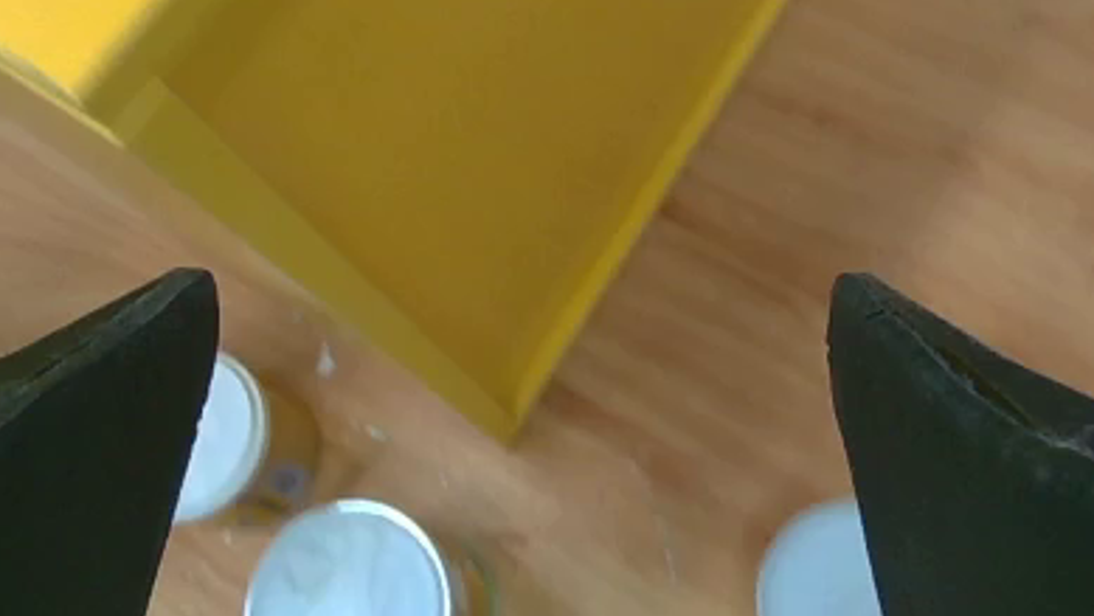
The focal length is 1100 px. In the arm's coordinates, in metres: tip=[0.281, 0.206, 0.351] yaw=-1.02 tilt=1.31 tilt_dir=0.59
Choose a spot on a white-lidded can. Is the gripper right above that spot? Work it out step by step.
White-lidded can: pixel (369, 608)
Spot straight below the gripper: (659, 550)
Gap right in the picture: about -0.097 m
Gap up in the picture: about -0.026 m
Picture right, in the arm's axes = (cos(yaw), sin(yaw)) = (cos(-1.02), sin(-1.02)) = (0.523, -0.852)
Picture up, in the arm's axes = (-sin(yaw), cos(yaw)) = (0.852, 0.523)
Move = gap right * picture right + gap up * picture up = -0.097 * (0.523, -0.852) + (-0.026) * (0.852, 0.523) = (-0.073, 0.069) m
New position = tip + move = (0.281, 0.206) + (-0.073, 0.069) = (0.208, 0.275) m
Length of the move = sqrt((-0.073)^2 + 0.069^2) = 0.100 m
Lined up (within 0.02 m)? 0.100 >= 0.02, so no
